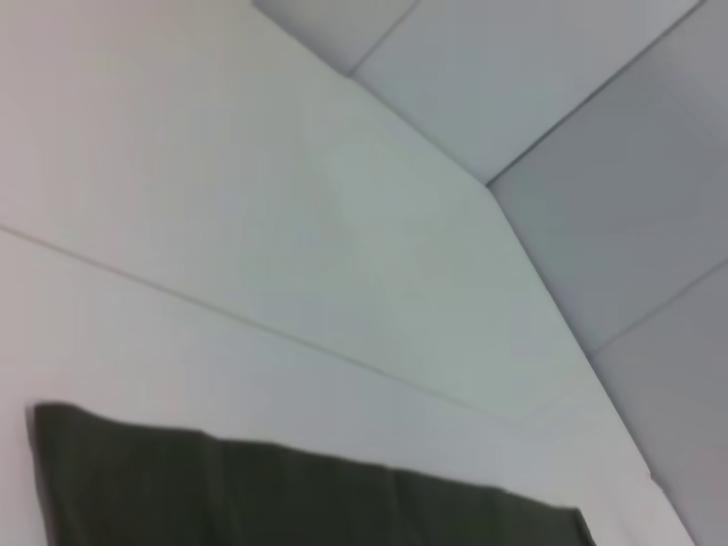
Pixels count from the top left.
Is the surface at (496,175) set back farther from the camera than the surface at (712,482)?
Options: Yes | No
Answer:
Yes
Is the gap between the camera and the surface at (714,165) smaller than 90 inches?
Options: Yes | No
Answer:
Yes
closer one? the surface at (569,514) / the surface at (556,407)
Options: the surface at (556,407) | the surface at (569,514)
Answer:
the surface at (569,514)
Taking 70 inches as the threshold, is the surface at (534,296) beyond it from the camera?
Options: Yes | No
Answer:
No
Depth reading at the surface at (570,39)?
Options: 41.4 inches | 81.9 inches
Answer:
41.4 inches
Give an estimate of the distance between the surface at (714,165) and the surface at (534,296).
Options: 12.0 inches | 5.7 inches | 2.7 inches
Answer:
12.0 inches
